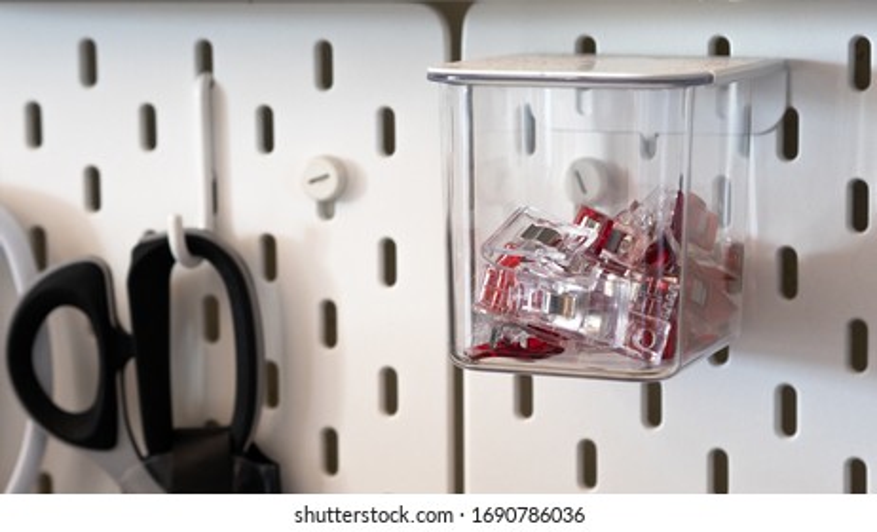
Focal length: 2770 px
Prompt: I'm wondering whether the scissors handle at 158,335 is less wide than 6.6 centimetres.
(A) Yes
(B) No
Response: (A)

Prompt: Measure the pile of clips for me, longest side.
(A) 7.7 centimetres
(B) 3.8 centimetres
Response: (A)

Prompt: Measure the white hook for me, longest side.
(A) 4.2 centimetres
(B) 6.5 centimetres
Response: (B)

